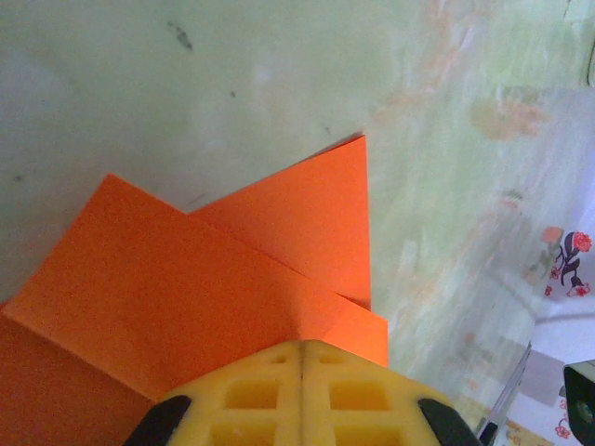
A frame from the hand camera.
Give me the depth of the spot at <514, 398>.
Answer:
about 25.2 in
Between the spot at <34, 206> and the spot at <421, 49>, what's the distance?
Answer:
about 3.9 in
Please report the distance between the lens and the spot at <34, 206>.
Answer:
about 1.8 in
Is it the case that the spot at <520, 330> lies farther from the camera than the spot at <427, 106>?
Answer:
yes
Any idea how far the spot at <558, 164> is from the spot at <427, 106>?
Answer:
about 11.6 in
Between the spot at <496, 153> and the spot at <520, 330>, how far is it?
Answer:
about 14.2 in
